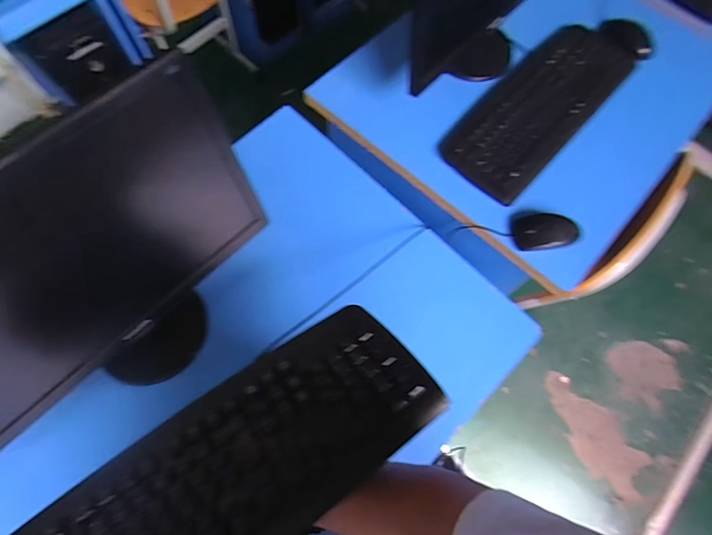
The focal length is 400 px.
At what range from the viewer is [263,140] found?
2.493 feet

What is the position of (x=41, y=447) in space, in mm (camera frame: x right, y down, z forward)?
(-427, 245, 550)

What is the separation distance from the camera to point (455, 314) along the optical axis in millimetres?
615

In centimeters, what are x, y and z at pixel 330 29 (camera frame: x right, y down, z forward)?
(-13.0, -119.7, 203.8)

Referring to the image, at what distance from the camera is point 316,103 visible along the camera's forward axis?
2.628 ft

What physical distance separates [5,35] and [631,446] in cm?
219.9

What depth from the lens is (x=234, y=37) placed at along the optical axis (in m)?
1.760

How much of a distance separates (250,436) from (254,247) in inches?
14.34

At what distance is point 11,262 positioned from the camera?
650mm

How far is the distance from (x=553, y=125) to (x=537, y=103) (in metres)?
0.054

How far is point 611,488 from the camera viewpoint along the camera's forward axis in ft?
4.228

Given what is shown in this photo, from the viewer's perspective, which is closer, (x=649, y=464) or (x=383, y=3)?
(x=649, y=464)

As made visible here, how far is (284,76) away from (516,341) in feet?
6.135

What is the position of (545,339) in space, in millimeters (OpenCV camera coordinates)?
(676, 258, 1445)

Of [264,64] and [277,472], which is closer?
[277,472]

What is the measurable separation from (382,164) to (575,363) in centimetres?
113.0

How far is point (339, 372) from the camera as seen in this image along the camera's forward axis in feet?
1.258

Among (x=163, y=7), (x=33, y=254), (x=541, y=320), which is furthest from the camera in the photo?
(x=541, y=320)

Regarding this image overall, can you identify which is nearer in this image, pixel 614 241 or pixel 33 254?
pixel 33 254

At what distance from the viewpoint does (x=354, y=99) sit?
2.557 feet

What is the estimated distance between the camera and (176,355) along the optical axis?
0.619 meters

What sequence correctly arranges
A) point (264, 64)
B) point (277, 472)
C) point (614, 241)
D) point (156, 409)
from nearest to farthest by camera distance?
point (277, 472), point (156, 409), point (614, 241), point (264, 64)

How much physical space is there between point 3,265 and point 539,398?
1466 mm
